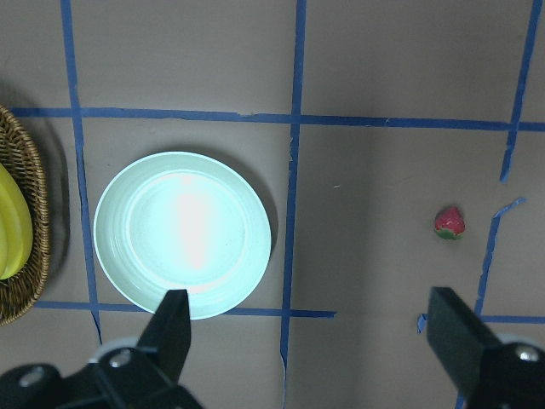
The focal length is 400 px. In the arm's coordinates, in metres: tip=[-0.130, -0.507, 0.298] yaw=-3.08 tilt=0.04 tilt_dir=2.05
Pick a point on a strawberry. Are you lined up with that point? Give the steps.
Strawberry: pixel (449, 223)
Where the gripper would land: (291, 173)
Offset right in the image ≈ 0.172 m
Offset up in the image ≈ -0.054 m
Image right, in the arm's axes = (cos(yaw), sin(yaw)) = (cos(-3.08), sin(-3.08)) = (-0.998, -0.062)
Image up, in the arm's axes = (-sin(yaw), cos(yaw)) = (0.062, -0.998)
Move = offset right × image right + offset up × image up = 0.172 × (-0.998, -0.062) + (-0.054) × (0.062, -0.998) = (-0.175, 0.043) m
Target = tip + move = (-0.130, -0.507) + (-0.175, 0.043) = (-0.305, -0.464) m
Length of the move = √((-0.175)² + 0.043²) = 0.180 m
Lined up (within 0.02 m)? 0.180 ≥ 0.02, so no
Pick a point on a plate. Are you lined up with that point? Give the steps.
Plate: pixel (180, 221)
Where the gripper would land: (291, 173)
Offset right in the image ≈ -0.127 m
Offset up in the image ≈ -0.054 m
Image right, in the arm's axes = (cos(yaw), sin(yaw)) = (cos(-3.08), sin(-3.08)) = (-0.998, -0.062)
Image up, in the arm's axes = (-sin(yaw), cos(yaw)) = (0.062, -0.998)
Move = offset right × image right + offset up × image up = -0.127 × (-0.998, -0.062) + (-0.054) × (0.062, -0.998) = (0.123, 0.062) m
Target = tip + move = (-0.130, -0.507) + (0.123, 0.062) = (-0.007, -0.445) m
Length of the move = √(0.123² + 0.062²) = 0.138 m
Lined up (within 0.02 m)? 0.138 ≥ 0.02, so no
